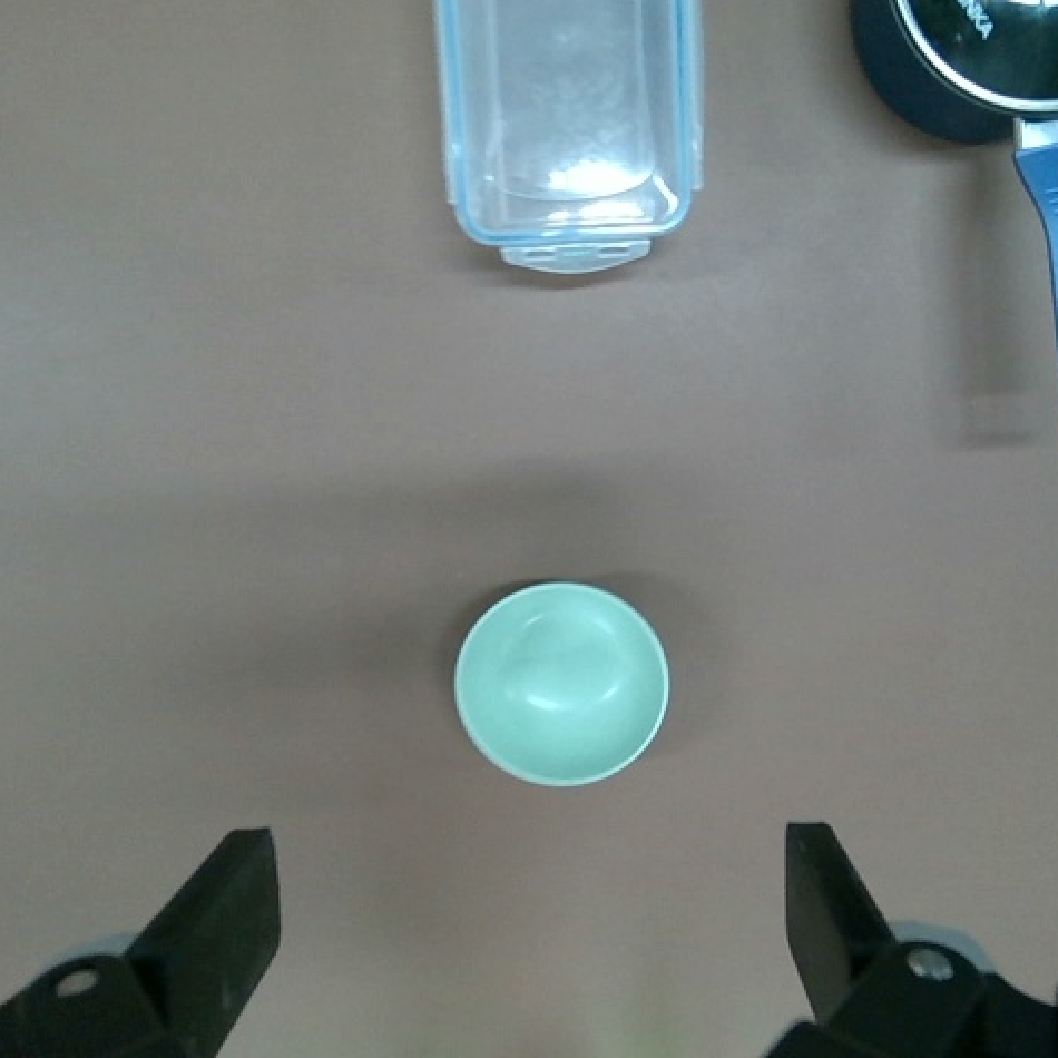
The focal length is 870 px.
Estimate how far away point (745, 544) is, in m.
0.577
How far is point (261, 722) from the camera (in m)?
0.603
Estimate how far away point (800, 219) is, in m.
0.537
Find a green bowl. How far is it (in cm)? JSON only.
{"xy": [562, 669], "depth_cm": 58.9}
